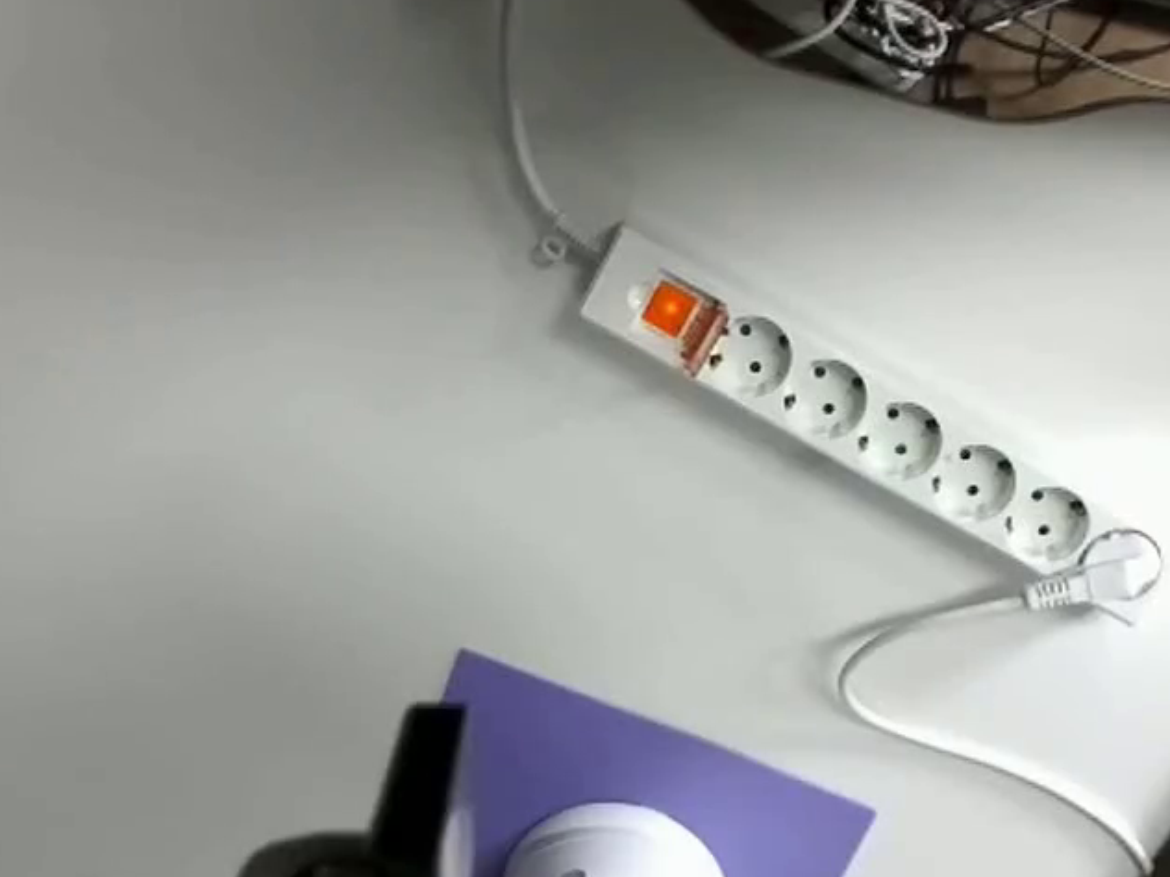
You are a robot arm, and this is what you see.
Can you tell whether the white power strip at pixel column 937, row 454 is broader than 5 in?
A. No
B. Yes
A
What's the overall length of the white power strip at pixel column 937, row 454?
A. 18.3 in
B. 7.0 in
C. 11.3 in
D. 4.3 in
C
